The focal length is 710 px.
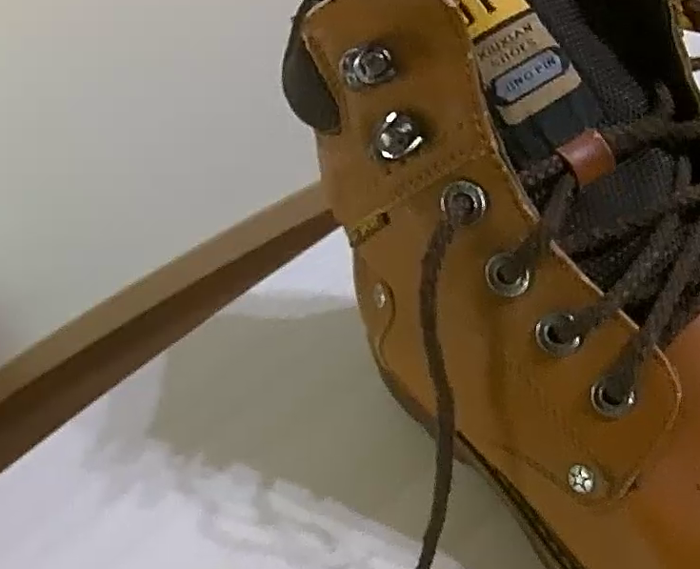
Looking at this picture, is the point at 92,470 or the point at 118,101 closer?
the point at 92,470

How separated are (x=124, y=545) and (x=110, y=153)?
131.3 cm

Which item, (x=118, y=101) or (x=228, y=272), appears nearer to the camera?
(x=118, y=101)

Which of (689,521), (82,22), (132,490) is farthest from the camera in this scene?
(82,22)

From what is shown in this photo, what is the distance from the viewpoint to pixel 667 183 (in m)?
0.186

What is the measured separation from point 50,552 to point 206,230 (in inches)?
54.58

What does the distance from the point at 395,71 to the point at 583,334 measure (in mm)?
81

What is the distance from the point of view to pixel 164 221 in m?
1.604

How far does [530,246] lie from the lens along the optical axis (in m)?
0.176

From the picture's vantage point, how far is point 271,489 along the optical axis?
296mm

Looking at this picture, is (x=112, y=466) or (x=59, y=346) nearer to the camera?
(x=112, y=466)

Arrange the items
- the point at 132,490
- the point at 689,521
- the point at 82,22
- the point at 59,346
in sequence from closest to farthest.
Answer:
the point at 689,521, the point at 132,490, the point at 82,22, the point at 59,346

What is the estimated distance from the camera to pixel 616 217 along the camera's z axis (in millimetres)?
183

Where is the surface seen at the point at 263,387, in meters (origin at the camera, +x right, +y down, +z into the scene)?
(-0.043, 0.050, 0.349)

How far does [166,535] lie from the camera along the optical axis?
0.293 meters

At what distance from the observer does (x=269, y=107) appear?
5.166 ft

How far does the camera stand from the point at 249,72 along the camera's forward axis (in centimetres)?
151.7

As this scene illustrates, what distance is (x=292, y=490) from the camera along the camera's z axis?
0.956 feet

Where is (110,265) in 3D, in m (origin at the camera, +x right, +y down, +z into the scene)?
(-0.551, -0.056, 1.596)

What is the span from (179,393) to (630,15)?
28.2cm

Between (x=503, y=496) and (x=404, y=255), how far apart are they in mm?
103

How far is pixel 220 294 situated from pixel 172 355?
1.263m

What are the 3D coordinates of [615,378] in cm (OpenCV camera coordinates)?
(6.8, 2.2, 17.4)
